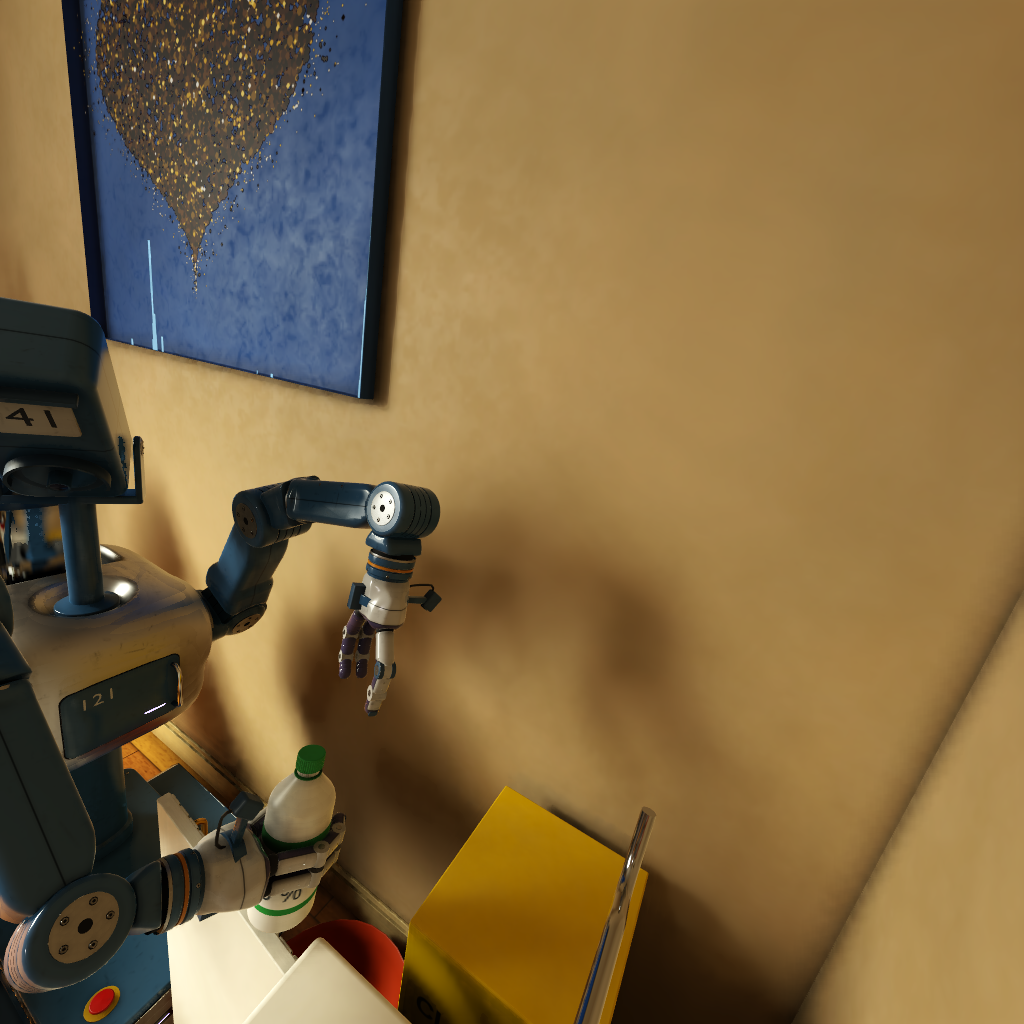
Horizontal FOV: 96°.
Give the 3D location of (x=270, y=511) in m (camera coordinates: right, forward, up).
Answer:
(-0.374, 0.706, 0.001)

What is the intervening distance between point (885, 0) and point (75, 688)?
51.05 inches

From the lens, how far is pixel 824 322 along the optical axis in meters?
0.53

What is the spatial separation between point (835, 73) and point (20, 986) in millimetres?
1114

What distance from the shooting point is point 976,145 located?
447mm

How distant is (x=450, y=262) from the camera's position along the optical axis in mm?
744

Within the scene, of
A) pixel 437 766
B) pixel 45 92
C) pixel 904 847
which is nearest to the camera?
pixel 904 847

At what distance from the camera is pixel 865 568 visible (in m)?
0.55

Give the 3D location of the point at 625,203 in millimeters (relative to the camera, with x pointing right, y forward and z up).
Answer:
(151, 605, 409)

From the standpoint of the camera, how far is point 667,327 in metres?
0.61

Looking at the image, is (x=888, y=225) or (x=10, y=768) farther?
(x=888, y=225)

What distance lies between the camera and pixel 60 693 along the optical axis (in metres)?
0.66

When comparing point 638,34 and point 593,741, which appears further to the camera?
point 593,741

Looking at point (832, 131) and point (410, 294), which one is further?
point (410, 294)

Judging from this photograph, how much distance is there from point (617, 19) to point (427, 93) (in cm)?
30.1

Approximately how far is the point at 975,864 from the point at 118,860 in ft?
4.88

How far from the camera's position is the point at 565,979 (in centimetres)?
56.5

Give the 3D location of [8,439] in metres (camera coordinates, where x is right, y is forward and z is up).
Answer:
(-0.603, 0.546, 0.087)

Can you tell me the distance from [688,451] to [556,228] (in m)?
0.37

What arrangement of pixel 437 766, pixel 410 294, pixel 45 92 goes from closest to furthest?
pixel 410 294 → pixel 437 766 → pixel 45 92

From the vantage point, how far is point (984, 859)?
424 millimetres

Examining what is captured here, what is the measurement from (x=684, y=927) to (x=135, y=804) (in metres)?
1.26

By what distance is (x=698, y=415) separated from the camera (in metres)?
0.61
